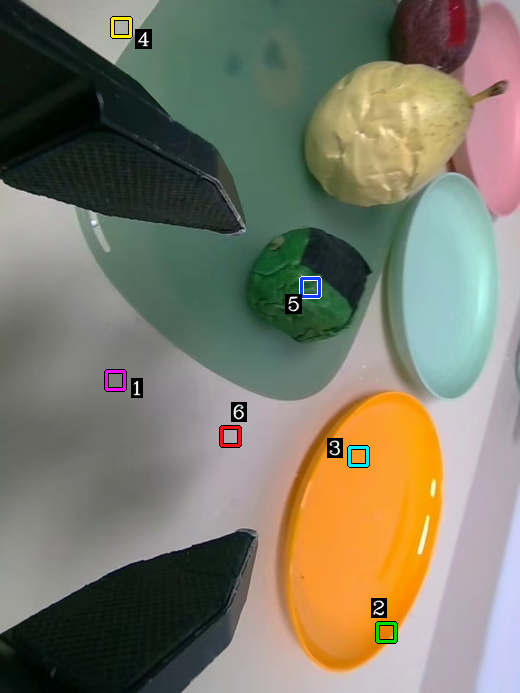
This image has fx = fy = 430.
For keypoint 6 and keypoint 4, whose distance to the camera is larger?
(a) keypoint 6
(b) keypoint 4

(a) keypoint 6

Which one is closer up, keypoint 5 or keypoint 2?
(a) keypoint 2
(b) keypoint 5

(b) keypoint 5

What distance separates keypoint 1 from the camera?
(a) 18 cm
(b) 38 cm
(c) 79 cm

(a) 18 cm

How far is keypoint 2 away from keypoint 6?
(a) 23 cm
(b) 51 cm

(a) 23 cm

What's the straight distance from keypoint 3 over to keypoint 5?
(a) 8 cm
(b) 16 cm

(b) 16 cm

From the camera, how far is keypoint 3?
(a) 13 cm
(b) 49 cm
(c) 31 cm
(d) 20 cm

(c) 31 cm

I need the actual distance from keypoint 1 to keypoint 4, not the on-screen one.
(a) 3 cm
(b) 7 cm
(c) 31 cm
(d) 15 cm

(d) 15 cm

